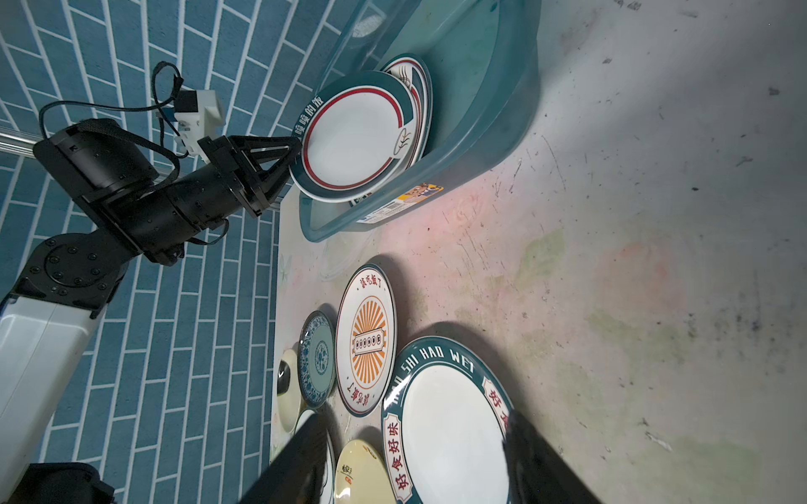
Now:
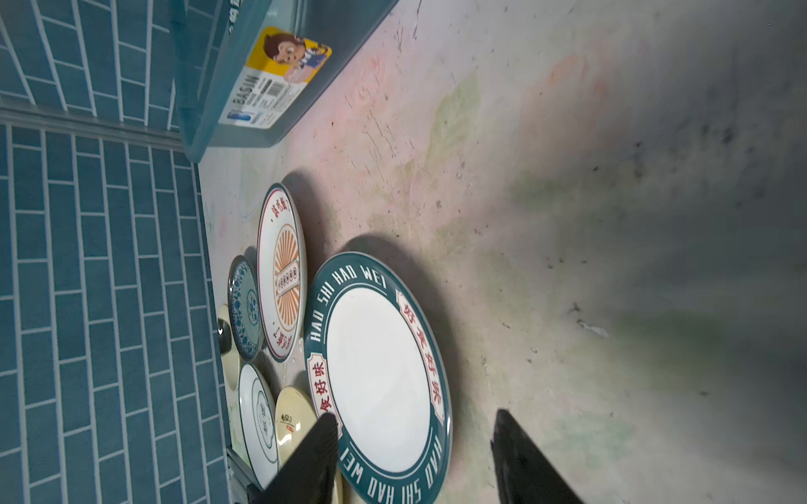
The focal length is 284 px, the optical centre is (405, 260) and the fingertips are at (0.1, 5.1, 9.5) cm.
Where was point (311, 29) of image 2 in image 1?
[436, 180]
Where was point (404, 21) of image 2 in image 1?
[503, 178]
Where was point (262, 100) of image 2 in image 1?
[381, 210]
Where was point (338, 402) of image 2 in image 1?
[409, 462]
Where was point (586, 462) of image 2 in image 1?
out of view
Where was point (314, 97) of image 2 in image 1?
[416, 208]
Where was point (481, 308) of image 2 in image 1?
[560, 405]
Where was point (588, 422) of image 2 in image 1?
out of view
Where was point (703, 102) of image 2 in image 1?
[736, 300]
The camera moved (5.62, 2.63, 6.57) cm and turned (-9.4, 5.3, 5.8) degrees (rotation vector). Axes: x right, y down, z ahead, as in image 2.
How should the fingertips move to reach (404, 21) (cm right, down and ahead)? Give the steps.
In image 1: (503, 178)
Lens distortion: small, but non-square pixels can throw off triangulation
Estimated depth ≈ 18.6 cm
Right of the camera ≈ -0.1 cm
Down from the camera ≈ -14.7 cm
From the fingertips = (right, down, depth) - fingertips = (-0.1, -14.7, 18.6) - (0.1, 5.1, 9.5) = (-0.2, -19.8, 9.1) cm
Between the fingers? no
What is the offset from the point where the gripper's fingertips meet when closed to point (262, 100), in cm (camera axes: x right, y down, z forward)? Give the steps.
In image 1: (381, 210)
Lens distortion: small
Without the rotation = (381, 210) rotated by (9.4, -5.3, -5.8) degrees = (345, 163)
Disparity in x = 345 - 262 = 83 px
Pixels from centre = 345 - 405 = -60 px
Depth = (focal length × move right - pixels from centre × move ahead) / disparity = (284 × 5.62 - (-60) × 6.57) / 83 = (1596.08 - (-394.2)) / 83 = 1990.28 / 83 = 24.0 cm
Right of the camera ≈ -12.2 cm
Down from the camera ≈ -12.7 cm
From the fingertips = (right, down, depth) - fingertips = (-12.2, -12.7, 24.0) - (0.1, 5.1, 9.5) = (-12.3, -17.8, 14.5) cm
Between the fingers? no
